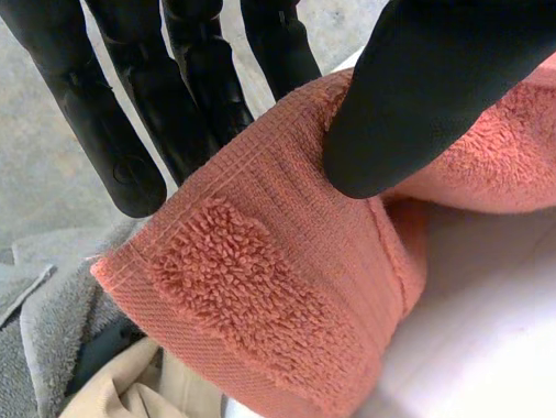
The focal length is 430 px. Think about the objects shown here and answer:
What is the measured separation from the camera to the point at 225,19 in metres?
0.690

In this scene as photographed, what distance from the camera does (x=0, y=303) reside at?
324mm

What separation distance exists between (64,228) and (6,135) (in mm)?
158

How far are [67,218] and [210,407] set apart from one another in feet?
1.564

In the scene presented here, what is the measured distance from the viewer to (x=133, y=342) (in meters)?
0.307

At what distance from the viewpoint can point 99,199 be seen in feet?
2.189

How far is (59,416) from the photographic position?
0.247m

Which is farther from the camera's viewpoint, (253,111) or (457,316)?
(253,111)

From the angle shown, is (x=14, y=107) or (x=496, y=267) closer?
(x=496, y=267)

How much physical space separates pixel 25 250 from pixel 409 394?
13.52 inches

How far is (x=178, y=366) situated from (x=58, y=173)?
441mm

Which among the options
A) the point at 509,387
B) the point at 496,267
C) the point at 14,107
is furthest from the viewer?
the point at 14,107

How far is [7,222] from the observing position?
2.021ft

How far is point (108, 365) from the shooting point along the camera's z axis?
10.89 inches

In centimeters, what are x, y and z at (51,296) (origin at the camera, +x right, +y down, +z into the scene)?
(-16.6, 6.4, 30.6)

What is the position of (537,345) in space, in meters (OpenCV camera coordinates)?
(0.134, 0.071, 0.228)

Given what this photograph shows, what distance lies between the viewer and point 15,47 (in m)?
0.571

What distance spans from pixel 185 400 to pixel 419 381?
0.156m

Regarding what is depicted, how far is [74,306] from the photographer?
0.980 feet

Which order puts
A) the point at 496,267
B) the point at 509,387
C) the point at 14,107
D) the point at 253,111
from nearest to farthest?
1. the point at 509,387
2. the point at 496,267
3. the point at 14,107
4. the point at 253,111

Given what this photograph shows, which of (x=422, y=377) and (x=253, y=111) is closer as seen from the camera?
(x=422, y=377)

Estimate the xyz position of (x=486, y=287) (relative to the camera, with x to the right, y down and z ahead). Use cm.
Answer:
(12.4, 4.7, 26.2)

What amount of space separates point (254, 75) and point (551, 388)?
2.072ft
